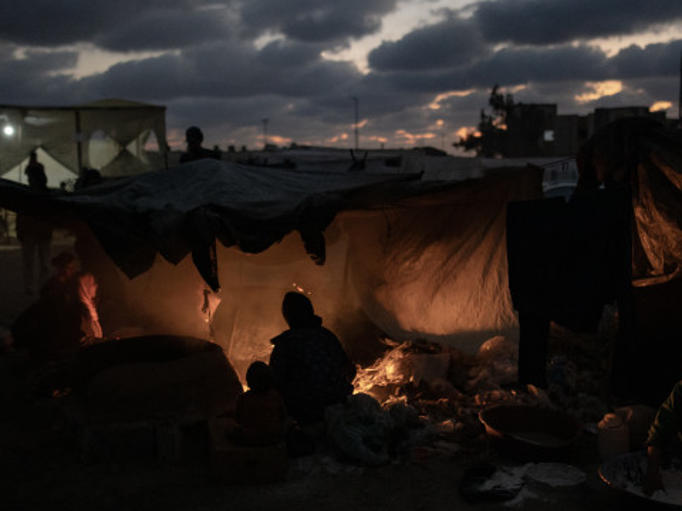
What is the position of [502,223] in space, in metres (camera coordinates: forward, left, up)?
(6.67, -1.67, 0.33)

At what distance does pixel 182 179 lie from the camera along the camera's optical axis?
238 inches

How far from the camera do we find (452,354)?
6528 millimetres

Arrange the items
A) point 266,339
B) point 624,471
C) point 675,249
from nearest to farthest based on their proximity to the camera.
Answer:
point 624,471
point 675,249
point 266,339

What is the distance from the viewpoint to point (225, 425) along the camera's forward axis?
4.50m

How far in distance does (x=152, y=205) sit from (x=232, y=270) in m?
1.74

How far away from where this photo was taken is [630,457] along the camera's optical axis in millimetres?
3929

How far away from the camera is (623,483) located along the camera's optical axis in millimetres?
3730

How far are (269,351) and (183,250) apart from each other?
74.8 inches

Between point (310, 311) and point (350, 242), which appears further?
point (350, 242)

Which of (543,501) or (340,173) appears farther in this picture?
(340,173)

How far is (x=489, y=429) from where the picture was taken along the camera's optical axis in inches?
180

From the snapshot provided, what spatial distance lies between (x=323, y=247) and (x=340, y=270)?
2.06 m

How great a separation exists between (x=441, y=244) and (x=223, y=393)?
3.02 meters

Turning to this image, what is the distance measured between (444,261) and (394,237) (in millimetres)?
646

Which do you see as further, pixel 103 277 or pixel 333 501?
pixel 103 277

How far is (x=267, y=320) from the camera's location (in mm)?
6727

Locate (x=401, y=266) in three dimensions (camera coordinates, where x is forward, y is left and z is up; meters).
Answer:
(7.30, -0.69, -0.12)

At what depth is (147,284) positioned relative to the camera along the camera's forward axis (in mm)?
7334

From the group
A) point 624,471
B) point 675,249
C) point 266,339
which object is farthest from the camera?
point 266,339

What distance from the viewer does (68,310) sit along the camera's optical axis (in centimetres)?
662

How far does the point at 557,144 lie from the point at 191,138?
35447mm

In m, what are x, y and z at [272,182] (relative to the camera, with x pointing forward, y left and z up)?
(6.30, 0.67, 0.72)
